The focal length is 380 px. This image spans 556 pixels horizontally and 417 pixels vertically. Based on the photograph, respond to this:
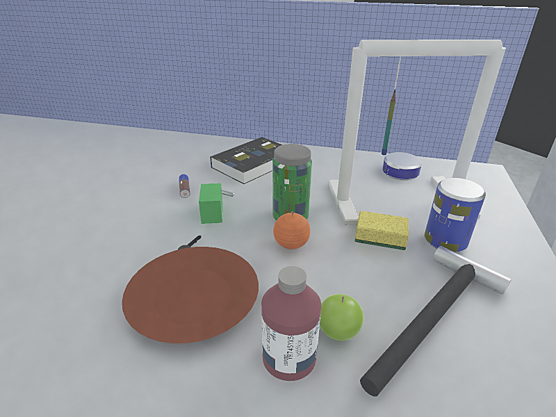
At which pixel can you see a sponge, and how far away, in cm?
[382, 230], 65.7 cm

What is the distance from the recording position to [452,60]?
986mm

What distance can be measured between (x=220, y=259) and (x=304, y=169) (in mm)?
208

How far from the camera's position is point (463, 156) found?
749 millimetres

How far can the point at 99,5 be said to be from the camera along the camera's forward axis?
112.4 centimetres

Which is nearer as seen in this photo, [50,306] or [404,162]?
[50,306]

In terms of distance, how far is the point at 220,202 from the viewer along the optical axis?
71.0 centimetres

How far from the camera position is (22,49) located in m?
1.259

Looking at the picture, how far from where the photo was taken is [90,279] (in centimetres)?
59.8

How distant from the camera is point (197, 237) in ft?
2.249

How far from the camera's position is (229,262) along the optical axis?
614mm

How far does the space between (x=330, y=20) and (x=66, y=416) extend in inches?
39.22

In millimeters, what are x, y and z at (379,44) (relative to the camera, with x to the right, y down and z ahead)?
(165, -266, 623)

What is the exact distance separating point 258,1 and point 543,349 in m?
0.983

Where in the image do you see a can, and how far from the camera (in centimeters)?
(454, 213), 61.8 centimeters

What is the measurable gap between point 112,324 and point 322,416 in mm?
302

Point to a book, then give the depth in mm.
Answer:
[246,160], 893 mm

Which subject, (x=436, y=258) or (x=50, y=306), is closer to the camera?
(x=50, y=306)

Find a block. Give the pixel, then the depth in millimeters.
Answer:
[210, 203], 704 millimeters

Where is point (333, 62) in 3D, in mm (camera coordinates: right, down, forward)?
(152, -402, 1056)
